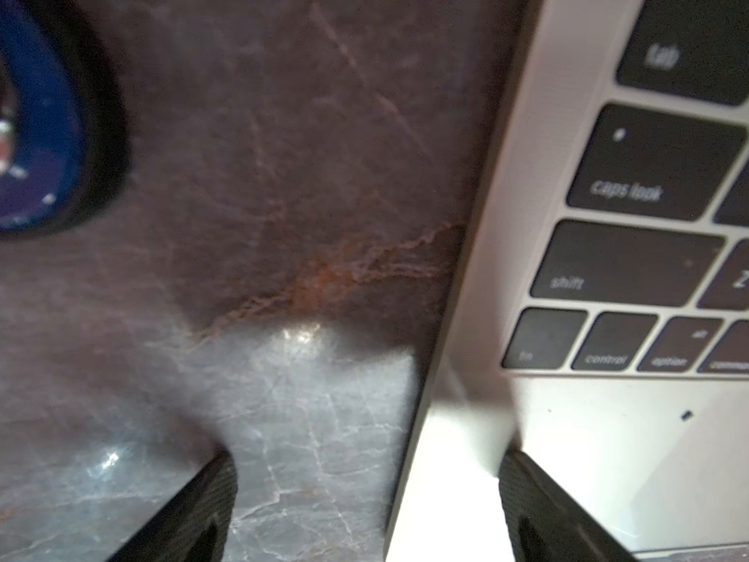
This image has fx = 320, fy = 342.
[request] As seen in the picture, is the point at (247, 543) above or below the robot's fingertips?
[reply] below
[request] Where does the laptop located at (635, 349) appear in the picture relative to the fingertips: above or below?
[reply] above
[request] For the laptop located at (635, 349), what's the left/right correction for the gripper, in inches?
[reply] 2.6 to the right
